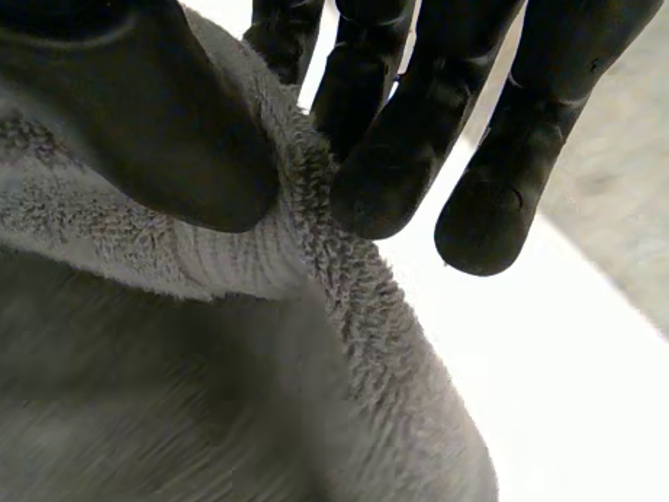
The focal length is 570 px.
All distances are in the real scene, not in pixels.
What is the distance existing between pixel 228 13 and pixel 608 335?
0.507 meters

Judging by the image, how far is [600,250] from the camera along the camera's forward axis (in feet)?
2.234

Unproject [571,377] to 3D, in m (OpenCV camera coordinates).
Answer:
(0.196, 0.106, 0.481)

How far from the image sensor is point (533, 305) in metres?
0.536

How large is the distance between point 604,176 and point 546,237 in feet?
0.310

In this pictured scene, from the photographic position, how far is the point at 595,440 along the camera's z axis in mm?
431

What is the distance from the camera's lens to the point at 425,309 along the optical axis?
453mm

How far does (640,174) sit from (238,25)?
460 mm

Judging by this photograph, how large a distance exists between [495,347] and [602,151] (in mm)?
326

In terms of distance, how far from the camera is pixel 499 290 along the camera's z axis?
525 millimetres

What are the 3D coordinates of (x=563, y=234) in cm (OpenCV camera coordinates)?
(27.1, -1.9, 69.7)

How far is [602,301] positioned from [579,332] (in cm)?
9.9

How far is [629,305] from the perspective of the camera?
0.645 meters

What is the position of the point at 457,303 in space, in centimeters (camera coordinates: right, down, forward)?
(10.1, 4.4, 47.9)

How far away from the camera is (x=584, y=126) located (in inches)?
26.39

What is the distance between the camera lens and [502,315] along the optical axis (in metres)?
0.497

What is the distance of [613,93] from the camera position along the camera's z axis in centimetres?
64.9
